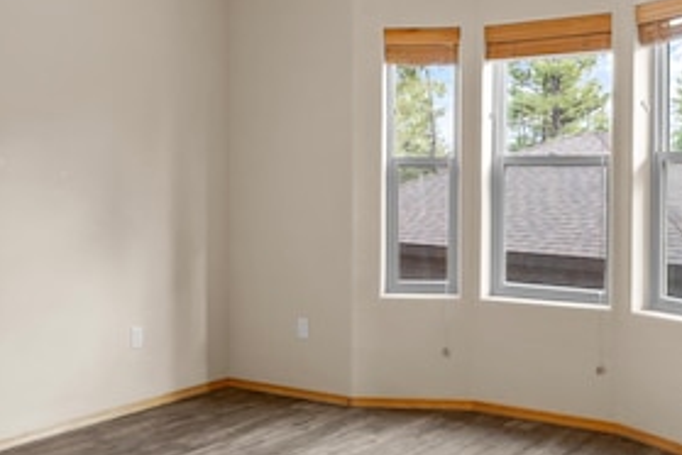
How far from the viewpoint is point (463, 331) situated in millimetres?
4876

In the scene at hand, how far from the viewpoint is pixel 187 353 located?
534cm

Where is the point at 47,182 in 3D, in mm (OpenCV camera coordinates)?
(-1510, -243, 4549)

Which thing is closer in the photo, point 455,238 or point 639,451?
point 639,451

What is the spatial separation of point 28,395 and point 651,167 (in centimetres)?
338

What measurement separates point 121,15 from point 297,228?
160 cm

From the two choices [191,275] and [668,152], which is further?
[191,275]

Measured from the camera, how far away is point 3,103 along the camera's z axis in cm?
433

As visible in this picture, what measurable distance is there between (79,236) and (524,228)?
2.44 meters

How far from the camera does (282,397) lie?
17.4 ft

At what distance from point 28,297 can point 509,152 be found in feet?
8.78

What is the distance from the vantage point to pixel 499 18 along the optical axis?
4647 millimetres

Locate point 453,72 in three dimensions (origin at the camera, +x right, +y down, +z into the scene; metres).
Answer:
(0.67, -0.92, 4.87)

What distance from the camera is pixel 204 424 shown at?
4742 mm

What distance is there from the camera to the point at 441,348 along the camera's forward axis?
4.92 meters

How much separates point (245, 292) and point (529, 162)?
2.02m

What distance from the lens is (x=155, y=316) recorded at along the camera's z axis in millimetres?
5143

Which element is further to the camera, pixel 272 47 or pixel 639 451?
pixel 272 47

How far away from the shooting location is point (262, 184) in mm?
5390

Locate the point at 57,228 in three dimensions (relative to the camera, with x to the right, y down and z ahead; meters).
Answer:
(-1.47, 0.00, 4.60)

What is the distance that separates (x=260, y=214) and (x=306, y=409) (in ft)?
4.12
